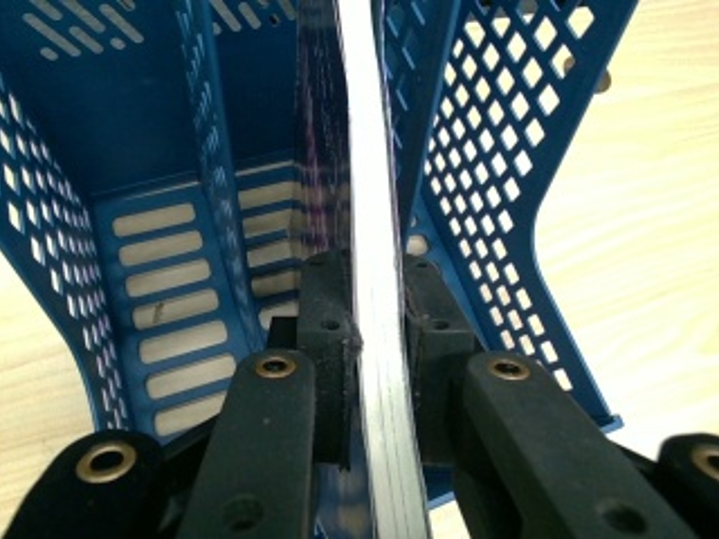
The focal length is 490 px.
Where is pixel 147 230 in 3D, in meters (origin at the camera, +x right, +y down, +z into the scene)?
(-0.156, -0.029, 0.347)

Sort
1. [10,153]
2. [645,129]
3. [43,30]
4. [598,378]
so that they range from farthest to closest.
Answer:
[645,129] > [598,378] > [43,30] > [10,153]

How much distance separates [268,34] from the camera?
0.27m

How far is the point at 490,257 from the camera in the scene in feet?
1.09

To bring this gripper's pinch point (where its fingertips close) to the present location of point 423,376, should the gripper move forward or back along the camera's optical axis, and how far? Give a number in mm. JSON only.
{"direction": "back", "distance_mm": 32}

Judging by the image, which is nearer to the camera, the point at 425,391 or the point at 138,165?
the point at 425,391

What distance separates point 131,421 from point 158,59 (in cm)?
21.4

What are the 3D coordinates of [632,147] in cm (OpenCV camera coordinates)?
(25.3, -11.4, 47.2)

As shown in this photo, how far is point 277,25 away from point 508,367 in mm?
252

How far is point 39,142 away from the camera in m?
0.24

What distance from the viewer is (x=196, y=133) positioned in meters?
0.30

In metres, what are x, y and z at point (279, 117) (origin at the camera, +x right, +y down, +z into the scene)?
(-0.057, -0.107, 0.342)

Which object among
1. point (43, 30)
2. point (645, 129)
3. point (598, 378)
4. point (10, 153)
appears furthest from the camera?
point (645, 129)

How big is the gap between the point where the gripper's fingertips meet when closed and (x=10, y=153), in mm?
177

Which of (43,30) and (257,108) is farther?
(257,108)

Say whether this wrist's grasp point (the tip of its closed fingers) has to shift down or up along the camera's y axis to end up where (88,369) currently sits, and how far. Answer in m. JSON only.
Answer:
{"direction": "down", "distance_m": 0.041}

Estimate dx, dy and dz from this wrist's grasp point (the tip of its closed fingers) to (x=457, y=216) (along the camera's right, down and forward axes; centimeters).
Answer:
(6.9, -4.6, 24.4)

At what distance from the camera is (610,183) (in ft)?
1.48

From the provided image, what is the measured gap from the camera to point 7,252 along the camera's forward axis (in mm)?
163

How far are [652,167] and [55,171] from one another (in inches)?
19.14

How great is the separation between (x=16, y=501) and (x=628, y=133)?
56.6 centimetres

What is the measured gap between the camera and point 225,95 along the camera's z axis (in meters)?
0.30

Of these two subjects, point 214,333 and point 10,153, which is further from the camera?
point 214,333

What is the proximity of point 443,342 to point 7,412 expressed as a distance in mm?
322

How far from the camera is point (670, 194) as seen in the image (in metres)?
0.46

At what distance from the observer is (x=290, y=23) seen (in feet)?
0.88

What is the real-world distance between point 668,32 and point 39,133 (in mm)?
613
